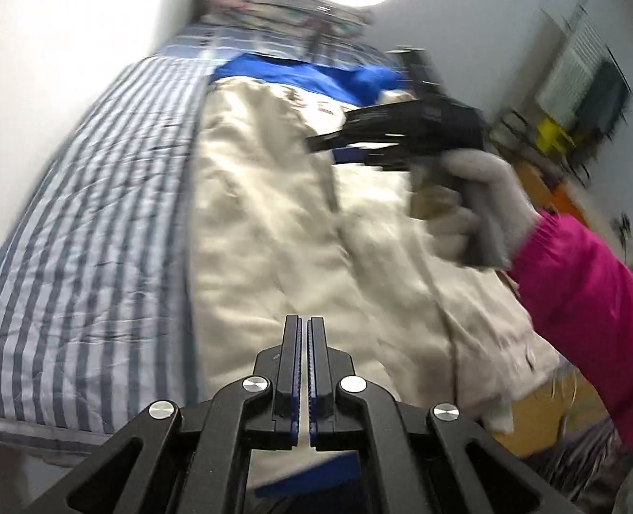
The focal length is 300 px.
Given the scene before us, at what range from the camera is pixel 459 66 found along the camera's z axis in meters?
1.697

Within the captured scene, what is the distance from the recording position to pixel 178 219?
0.268 metres

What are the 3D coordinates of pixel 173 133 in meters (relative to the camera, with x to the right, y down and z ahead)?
(-0.186, -0.162, 0.339)

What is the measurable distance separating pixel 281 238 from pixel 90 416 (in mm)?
221

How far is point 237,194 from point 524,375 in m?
0.380

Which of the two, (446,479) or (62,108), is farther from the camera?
(62,108)

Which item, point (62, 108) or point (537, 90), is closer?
point (62, 108)

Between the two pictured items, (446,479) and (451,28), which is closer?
(446,479)

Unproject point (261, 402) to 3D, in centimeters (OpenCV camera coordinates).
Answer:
(-1.4, 3.9, 7.3)

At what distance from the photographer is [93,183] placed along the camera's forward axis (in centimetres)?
25.3

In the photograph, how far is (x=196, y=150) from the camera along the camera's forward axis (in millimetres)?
326

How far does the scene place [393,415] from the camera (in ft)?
0.216

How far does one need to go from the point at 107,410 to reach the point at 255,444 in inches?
6.49

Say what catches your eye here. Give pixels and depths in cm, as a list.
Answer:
- beige garment (282, 214): 29.2 cm
- blue garment (301, 70): 58.7 cm
- bed (73, 243): 21.0 cm

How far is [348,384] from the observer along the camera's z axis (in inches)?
3.07

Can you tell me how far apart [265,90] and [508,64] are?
2.438 m

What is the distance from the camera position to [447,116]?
186mm

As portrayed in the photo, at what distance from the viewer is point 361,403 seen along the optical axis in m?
0.072
